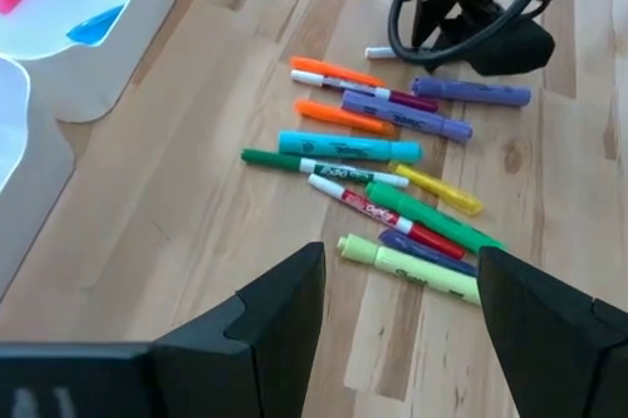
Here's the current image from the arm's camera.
Prompt: Reading the image from its top edge downward, does the red marker at (418, 234) come after the teal marker at (254, 156)?
A: yes
B: no
Response: A: yes

Prompt: A crop window starts centred on the image; to bring it closer to the red marker at (418, 234), should it slide right or left?
A: left
B: right
Response: B: right

Prompt: If the image is turned a quarter turn counterclockwise, does the teal marker at (254, 156) end up higher or lower than the light green marker at (358, 249)?
A: higher
B: lower
Response: B: lower

Prompt: Which way, left or right in the camera view, would the teal marker at (254, 156) need to slide to close the horizontal gap with the purple marker at (402, 116)?
A: left
B: right
Response: B: right

